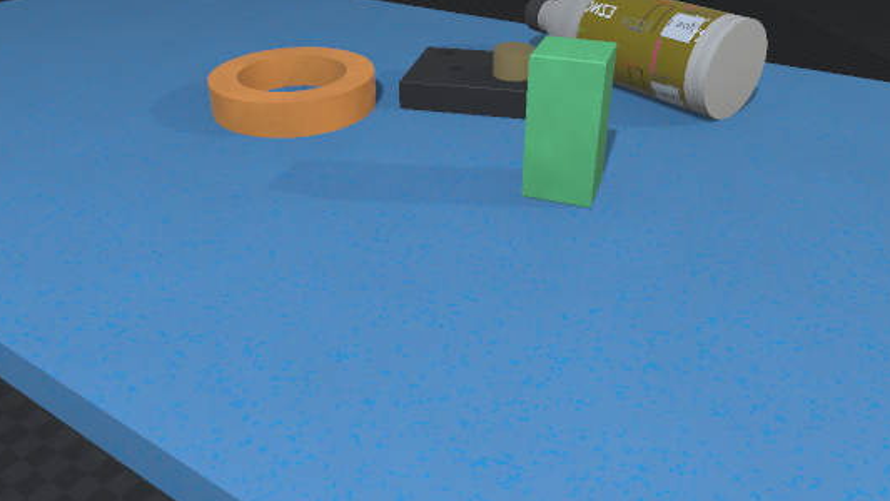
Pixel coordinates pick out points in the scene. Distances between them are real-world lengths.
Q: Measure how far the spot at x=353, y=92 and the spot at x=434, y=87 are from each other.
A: 5.7 centimeters.
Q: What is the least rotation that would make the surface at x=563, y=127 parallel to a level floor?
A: 90°.
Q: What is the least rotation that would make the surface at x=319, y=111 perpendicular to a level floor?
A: 0°.
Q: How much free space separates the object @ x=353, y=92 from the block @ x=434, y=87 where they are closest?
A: 1.8 centimeters.
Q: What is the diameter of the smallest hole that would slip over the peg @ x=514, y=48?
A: 2.8 centimeters.
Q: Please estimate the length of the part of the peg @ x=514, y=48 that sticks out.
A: 1.9 centimeters.
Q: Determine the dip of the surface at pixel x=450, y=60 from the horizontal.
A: 1°.
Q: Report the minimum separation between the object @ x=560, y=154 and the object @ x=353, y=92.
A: 13.3 centimeters.
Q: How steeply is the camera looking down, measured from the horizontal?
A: 34°.
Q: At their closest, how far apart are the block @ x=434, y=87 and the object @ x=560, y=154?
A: 7.3 centimeters.
